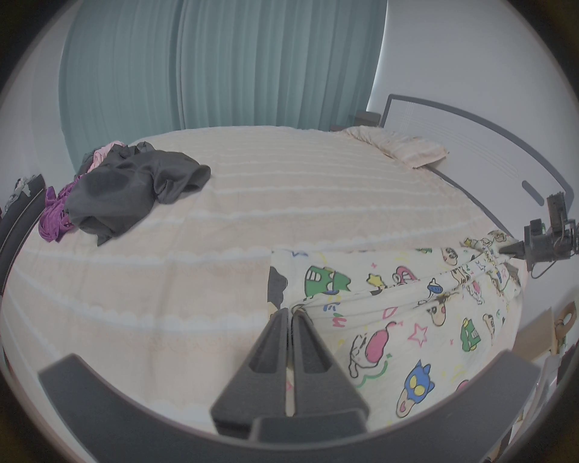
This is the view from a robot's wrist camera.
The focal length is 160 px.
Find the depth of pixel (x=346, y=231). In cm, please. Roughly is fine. 23 cm.
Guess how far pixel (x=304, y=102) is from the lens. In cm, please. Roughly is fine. 114 cm.
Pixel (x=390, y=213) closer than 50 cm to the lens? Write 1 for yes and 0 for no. 1
